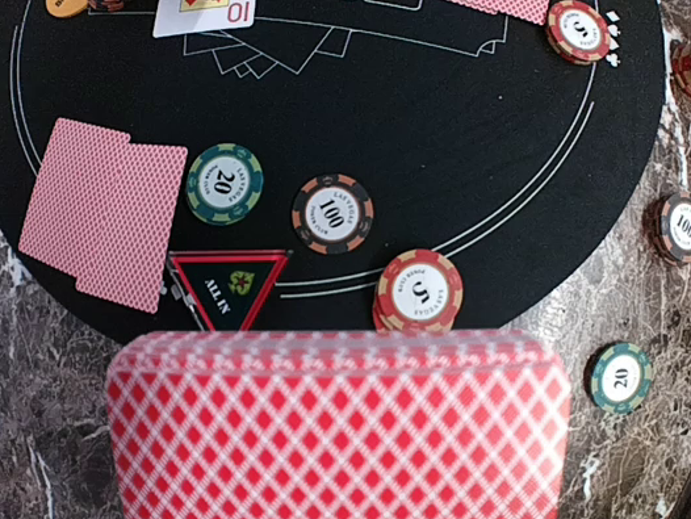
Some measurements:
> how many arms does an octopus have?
an octopus has eight arms.
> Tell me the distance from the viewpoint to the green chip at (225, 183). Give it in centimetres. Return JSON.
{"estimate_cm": 21.7}
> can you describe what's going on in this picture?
it's a view from above of a black card table mat with white lines, sitting on a marbled grey-brown surface. poker chips, playing cards and a triangular all in piece are spread around. a red and white patterned card back fills much of the bottom of the view.
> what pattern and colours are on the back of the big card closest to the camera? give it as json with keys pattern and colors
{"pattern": "diamond lattice", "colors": ["red", "white"]}
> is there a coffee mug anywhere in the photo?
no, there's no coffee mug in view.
